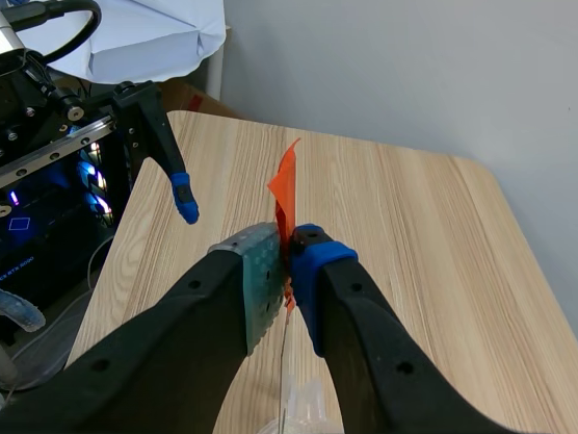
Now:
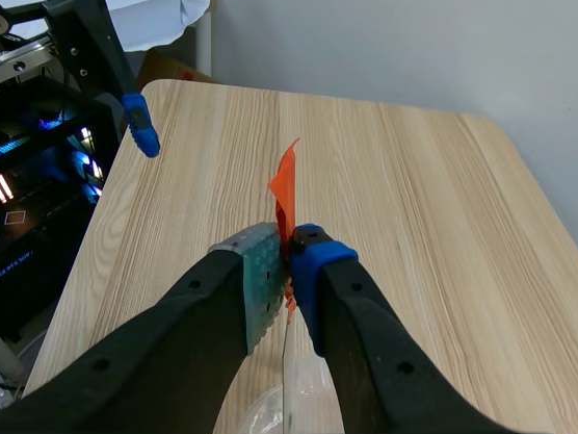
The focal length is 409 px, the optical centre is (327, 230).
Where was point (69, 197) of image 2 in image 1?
[72, 206]
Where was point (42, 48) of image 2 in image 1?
[104, 126]
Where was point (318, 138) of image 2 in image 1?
[321, 176]
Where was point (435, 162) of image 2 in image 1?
[427, 204]
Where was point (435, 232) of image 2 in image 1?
[423, 272]
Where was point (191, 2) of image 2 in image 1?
[208, 36]
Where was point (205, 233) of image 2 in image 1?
hidden
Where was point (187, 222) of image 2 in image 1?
[198, 253]
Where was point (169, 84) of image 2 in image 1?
[184, 115]
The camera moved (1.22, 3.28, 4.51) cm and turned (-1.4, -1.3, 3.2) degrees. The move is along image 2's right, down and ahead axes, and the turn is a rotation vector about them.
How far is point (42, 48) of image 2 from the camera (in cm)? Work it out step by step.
Match in image 1: (104, 126)
Lens distortion: too large to triangulate
Estimated depth ~ 21.7 cm
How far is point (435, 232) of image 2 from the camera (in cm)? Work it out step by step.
Match in image 1: (423, 272)
Lens distortion: small
Without the rotation = (423, 272) rotated by (1.4, 1.3, -3.2) degrees = (435, 256)
Parallax in y = 256 - 232 = 24 px
Pixels from centre = 256 - 230 = 26 px
Depth = (focal length * move down - pixels from centre * move ahead) / parallax = (409 * 3.28 - 26 * 4.51) / 24 = (1341.52 - 117.26) / 24 = 1224.26 / 24 = 51.0 cm
